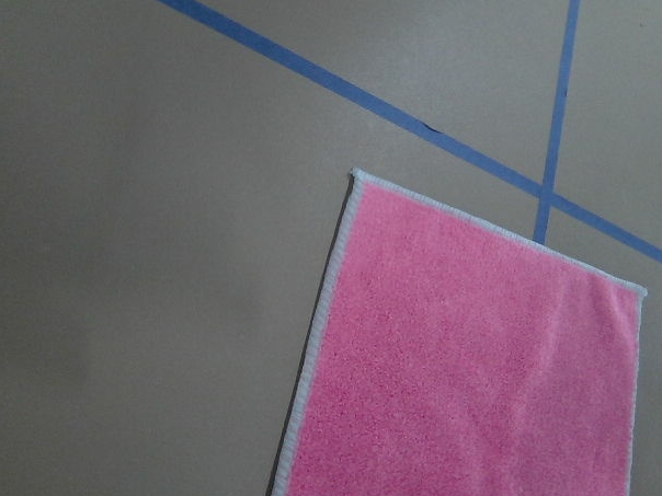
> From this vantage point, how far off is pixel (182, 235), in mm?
about 240 millimeters
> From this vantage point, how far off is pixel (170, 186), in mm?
about 241 millimeters
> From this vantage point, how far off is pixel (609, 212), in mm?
about 361 millimeters
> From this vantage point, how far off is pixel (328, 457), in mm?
about 252 millimeters
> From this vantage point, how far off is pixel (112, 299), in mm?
about 225 millimeters
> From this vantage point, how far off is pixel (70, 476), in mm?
about 209 millimeters
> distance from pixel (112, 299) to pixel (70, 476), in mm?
about 74 millimeters
